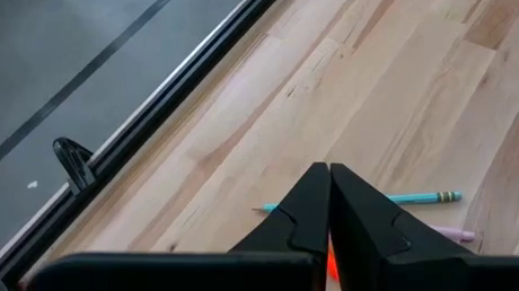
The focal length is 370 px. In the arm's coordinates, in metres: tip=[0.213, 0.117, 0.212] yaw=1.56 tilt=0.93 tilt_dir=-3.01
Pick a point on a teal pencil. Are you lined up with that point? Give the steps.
Teal pencil: pixel (445, 195)
Spot straight below the gripper: (365, 289)
Error right in the image ≈ 0.077 m
Error up in the image ≈ 0.074 m
Image right, in the arm's axes = (cos(yaw), sin(yaw)) = (cos(1.56), sin(1.56)) = (0.011, 1.000)
Image up, in the arm's axes = (-sin(yaw), cos(yaw)) = (-1.000, 0.011)
Move = error right × image right + error up × image up = 0.077 × (0.011, 1.000) + 0.074 × (-1.000, 0.011) = (-0.073, 0.078) m
Target = tip + move = (0.213, 0.117) + (-0.073, 0.078) = (0.140, 0.195) m
Length of the move = √((-0.073)² + 0.078²) = 0.107 m
Lined up (within 0.02 m)? 0.107 ≥ 0.02, so no
